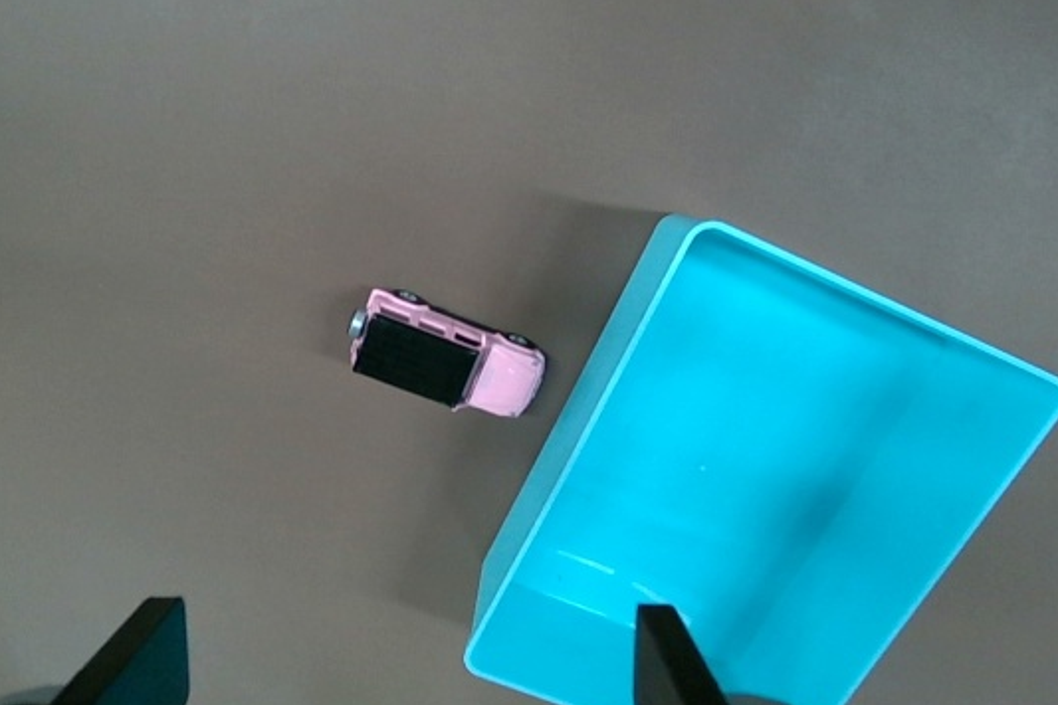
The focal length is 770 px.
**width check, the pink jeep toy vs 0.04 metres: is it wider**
yes

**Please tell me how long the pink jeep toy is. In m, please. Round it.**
close to 0.13 metres

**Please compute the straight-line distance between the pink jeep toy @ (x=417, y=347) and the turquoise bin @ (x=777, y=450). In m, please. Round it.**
~0.27 metres

